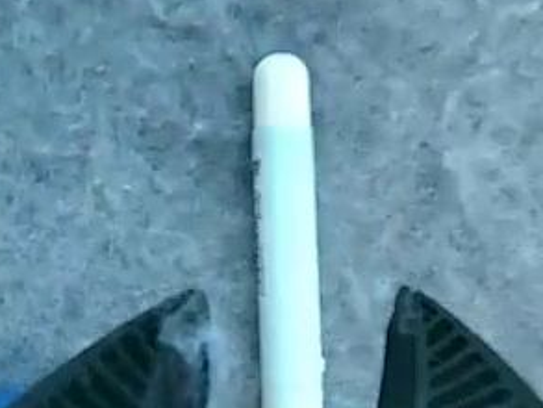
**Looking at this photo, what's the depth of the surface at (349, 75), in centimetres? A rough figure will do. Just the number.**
17

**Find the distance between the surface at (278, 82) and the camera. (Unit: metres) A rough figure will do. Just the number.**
0.17

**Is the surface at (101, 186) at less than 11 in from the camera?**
yes

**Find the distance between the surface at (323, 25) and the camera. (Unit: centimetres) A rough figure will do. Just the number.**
17

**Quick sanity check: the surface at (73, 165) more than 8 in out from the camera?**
no

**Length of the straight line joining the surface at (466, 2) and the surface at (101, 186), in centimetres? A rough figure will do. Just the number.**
9

